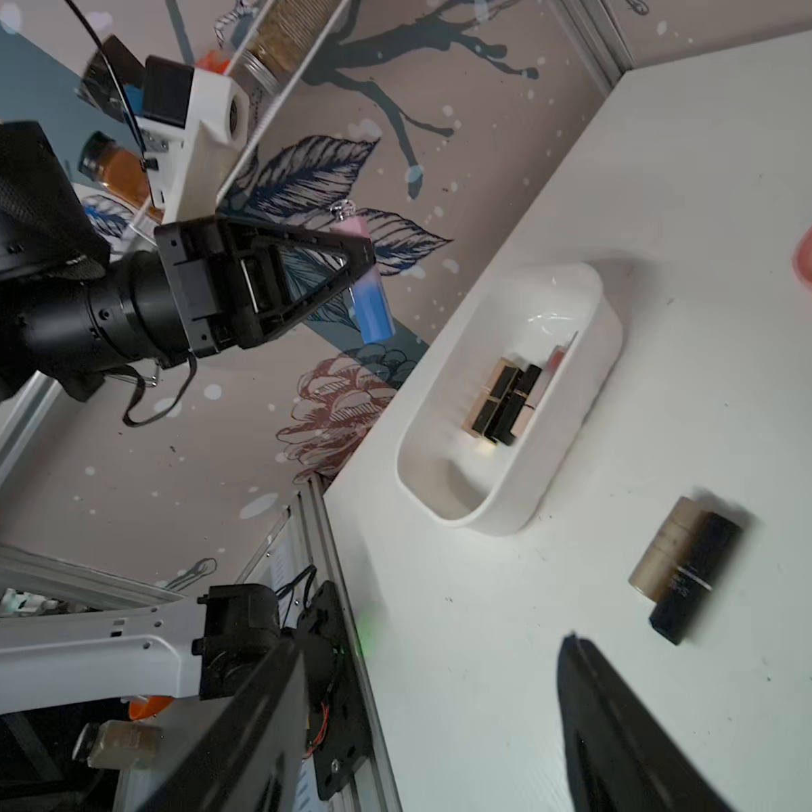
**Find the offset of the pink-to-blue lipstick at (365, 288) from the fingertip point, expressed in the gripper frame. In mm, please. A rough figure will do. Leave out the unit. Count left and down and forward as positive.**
41, -21, 216

